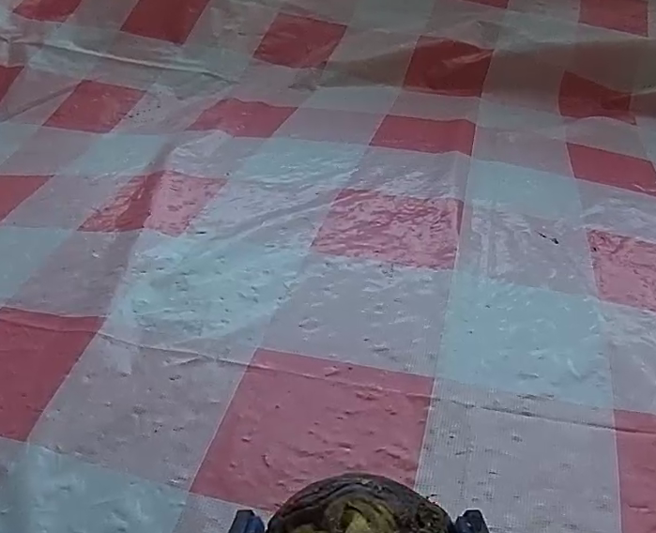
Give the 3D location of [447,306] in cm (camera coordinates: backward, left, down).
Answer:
(-19.7, -4.1, 1.3)

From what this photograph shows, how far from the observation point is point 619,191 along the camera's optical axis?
278 millimetres

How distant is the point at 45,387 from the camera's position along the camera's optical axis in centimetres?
17.0

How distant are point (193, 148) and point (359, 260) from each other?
5.72 inches

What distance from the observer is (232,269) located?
0.715ft

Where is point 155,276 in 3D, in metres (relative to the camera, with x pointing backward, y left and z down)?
(-0.217, 0.066, 0.002)

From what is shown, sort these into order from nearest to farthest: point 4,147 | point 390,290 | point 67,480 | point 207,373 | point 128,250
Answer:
1. point 67,480
2. point 207,373
3. point 390,290
4. point 128,250
5. point 4,147

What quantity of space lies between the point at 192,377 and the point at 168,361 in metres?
0.01

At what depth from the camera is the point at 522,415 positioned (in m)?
0.16

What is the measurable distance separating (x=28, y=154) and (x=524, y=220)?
11.61 inches

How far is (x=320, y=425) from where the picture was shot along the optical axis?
0.16m

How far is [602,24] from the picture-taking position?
397mm

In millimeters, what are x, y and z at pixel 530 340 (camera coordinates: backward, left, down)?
(-183, -67, 23)

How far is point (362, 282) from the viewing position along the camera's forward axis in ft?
0.69

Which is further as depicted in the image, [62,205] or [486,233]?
[62,205]

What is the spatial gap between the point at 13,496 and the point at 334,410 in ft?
0.32

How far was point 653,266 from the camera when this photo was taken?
221mm

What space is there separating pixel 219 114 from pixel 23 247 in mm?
160

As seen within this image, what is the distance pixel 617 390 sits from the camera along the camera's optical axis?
0.16 meters

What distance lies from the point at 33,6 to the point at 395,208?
389mm

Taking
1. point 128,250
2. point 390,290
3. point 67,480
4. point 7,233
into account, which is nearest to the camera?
point 67,480

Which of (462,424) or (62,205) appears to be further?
(62,205)

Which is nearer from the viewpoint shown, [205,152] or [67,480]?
[67,480]
